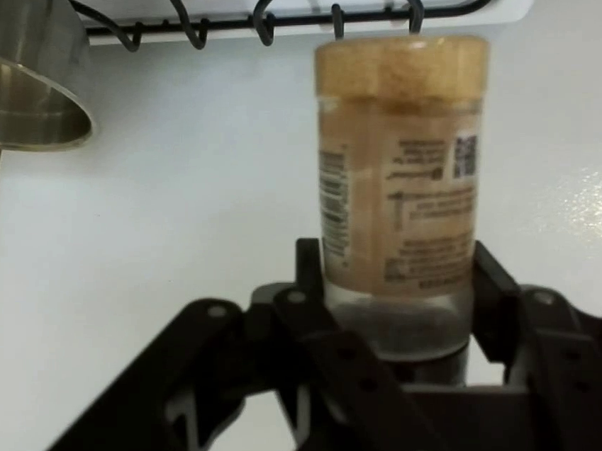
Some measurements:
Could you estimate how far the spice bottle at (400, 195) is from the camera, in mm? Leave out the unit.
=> 123
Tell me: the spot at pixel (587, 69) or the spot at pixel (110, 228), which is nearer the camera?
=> spot at pixel (587, 69)
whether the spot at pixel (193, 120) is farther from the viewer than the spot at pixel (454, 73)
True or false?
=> True
